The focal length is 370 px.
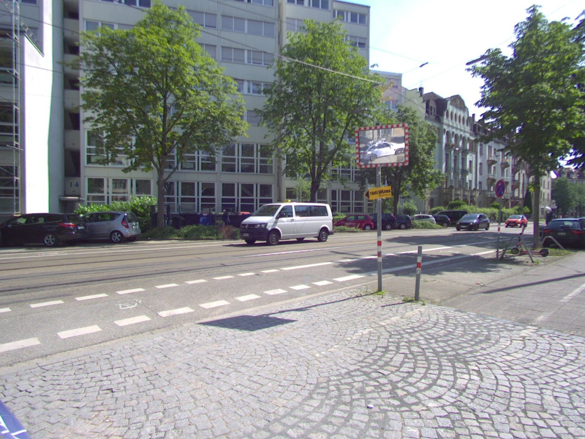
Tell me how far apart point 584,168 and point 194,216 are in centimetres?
2604

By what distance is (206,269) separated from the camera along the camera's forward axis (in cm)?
1007

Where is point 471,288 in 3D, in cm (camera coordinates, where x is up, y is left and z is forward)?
(-139, -370, 774)

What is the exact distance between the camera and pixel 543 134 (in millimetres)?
13550

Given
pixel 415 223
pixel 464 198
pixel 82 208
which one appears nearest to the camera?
pixel 82 208

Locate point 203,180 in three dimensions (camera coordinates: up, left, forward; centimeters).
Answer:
(342, 819, 3325)

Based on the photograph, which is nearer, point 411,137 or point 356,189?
point 411,137

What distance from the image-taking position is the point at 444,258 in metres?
13.6

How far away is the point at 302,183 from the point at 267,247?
2118cm

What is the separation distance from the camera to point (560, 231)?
17.6 metres

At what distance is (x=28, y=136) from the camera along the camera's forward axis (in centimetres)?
2197

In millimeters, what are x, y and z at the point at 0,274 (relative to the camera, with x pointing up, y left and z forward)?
(-1303, 7152, 8753)

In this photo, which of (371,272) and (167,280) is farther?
(371,272)

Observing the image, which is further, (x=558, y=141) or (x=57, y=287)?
(x=558, y=141)

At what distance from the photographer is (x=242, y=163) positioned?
128 ft

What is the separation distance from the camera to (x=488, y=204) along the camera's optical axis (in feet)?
236

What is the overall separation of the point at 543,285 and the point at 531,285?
26 cm

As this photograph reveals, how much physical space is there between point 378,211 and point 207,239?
3090cm

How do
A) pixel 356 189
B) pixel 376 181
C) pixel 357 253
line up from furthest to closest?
pixel 356 189
pixel 376 181
pixel 357 253

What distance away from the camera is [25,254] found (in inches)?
543

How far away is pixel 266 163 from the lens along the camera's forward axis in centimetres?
3570

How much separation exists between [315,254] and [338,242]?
21.1ft

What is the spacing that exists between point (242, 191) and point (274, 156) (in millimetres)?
4841
